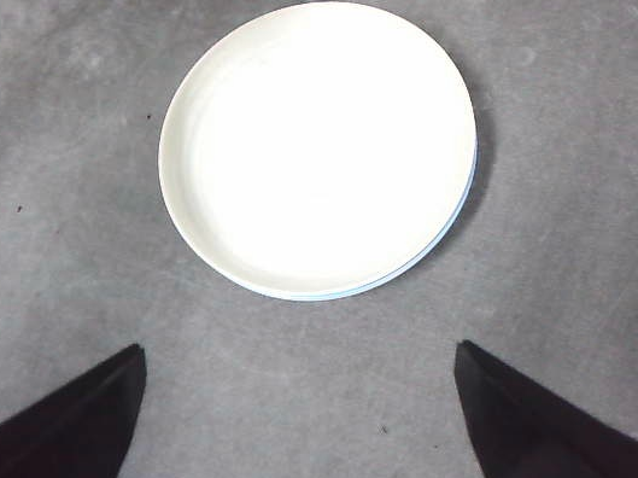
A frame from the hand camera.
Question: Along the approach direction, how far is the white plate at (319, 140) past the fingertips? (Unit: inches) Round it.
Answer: 11in

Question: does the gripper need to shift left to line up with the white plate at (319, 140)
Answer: no

